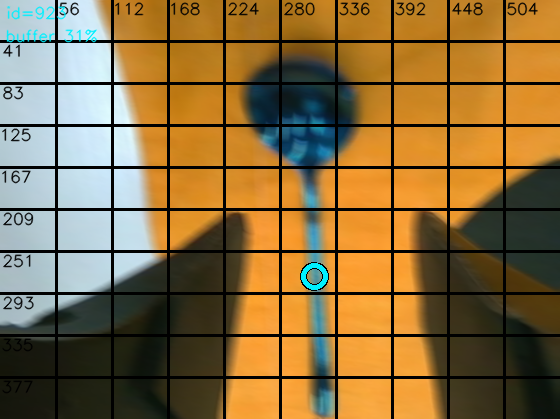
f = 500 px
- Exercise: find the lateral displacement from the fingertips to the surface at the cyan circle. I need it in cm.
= left: 0.6
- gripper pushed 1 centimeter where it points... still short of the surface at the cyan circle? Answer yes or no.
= Yes.
